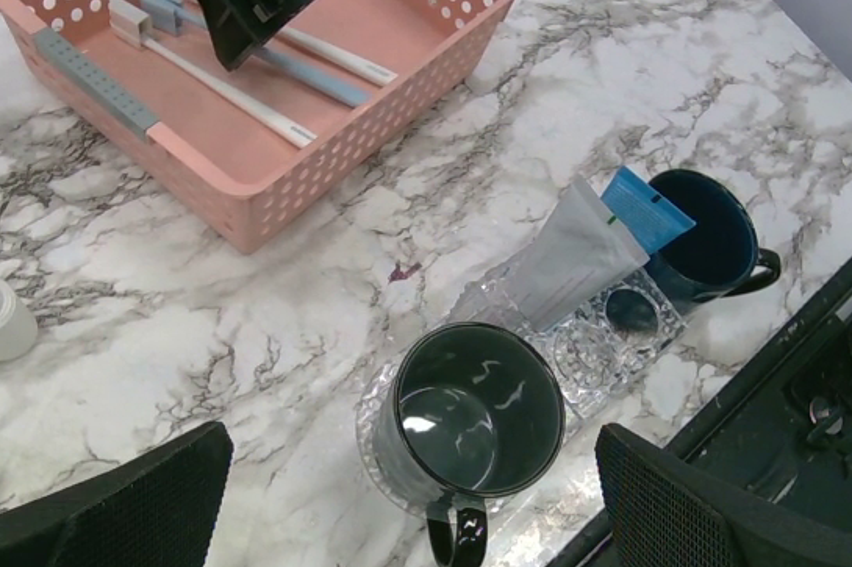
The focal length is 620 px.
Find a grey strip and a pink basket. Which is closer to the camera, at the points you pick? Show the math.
Grey strip: pixel (57, 49), depth: about 32.0 cm
Pink basket: pixel (426, 28), depth: about 50.8 cm
Depths: 32.0 < 50.8
Closer: grey strip
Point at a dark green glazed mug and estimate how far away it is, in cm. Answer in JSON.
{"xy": [471, 416], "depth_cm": 38.6}
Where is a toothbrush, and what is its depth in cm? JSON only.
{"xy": [130, 24], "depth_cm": 40.9}
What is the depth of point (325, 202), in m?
0.428
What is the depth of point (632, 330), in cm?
45.8
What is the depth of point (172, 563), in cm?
11.8
